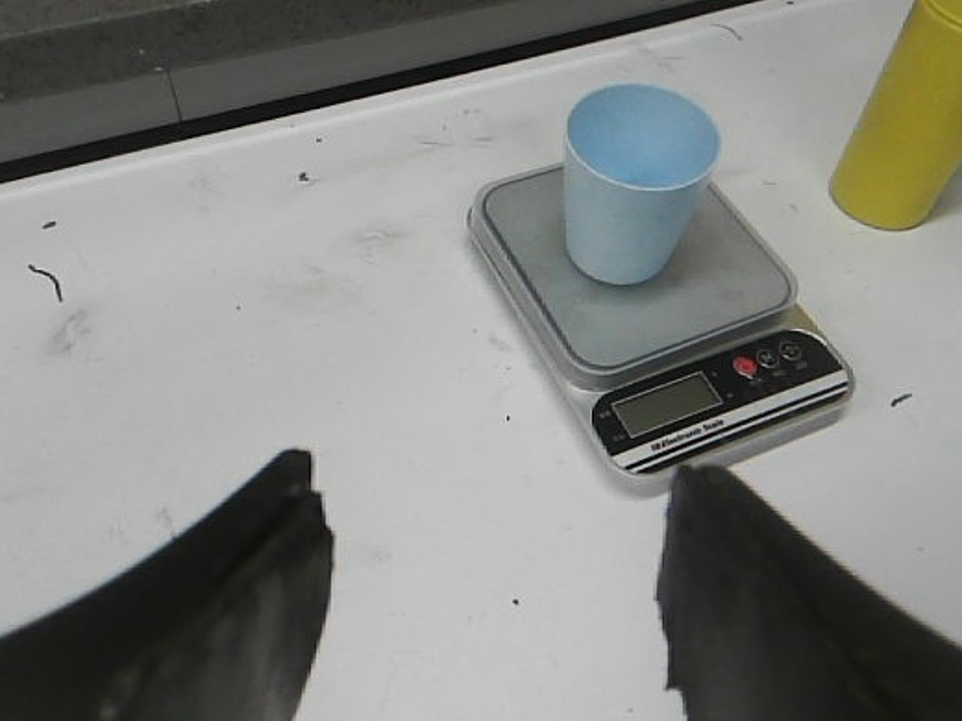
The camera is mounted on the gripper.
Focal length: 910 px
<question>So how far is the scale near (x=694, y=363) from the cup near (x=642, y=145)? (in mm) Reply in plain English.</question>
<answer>I get 116 mm.</answer>
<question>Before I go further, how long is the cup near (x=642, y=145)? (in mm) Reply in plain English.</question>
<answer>Best guess, 100 mm.</answer>
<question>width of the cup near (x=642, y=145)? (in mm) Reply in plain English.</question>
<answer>Just about 68 mm.</answer>
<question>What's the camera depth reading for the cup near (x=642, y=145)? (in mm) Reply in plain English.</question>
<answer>Close to 469 mm.</answer>
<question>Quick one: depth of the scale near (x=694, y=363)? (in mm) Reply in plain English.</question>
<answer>It's about 472 mm away.</answer>
